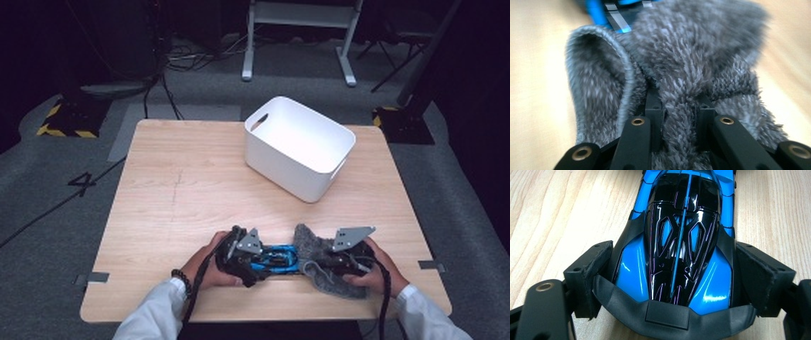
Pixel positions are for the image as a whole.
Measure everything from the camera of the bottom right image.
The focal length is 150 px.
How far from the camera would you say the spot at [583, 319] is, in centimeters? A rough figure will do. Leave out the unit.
9
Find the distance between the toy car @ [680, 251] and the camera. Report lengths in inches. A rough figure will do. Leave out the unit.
3
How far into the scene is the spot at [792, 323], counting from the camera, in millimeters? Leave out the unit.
59
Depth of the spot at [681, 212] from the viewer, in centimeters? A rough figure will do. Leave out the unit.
8
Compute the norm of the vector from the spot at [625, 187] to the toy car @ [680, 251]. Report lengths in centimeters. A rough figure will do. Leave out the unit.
9
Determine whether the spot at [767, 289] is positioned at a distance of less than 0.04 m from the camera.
no
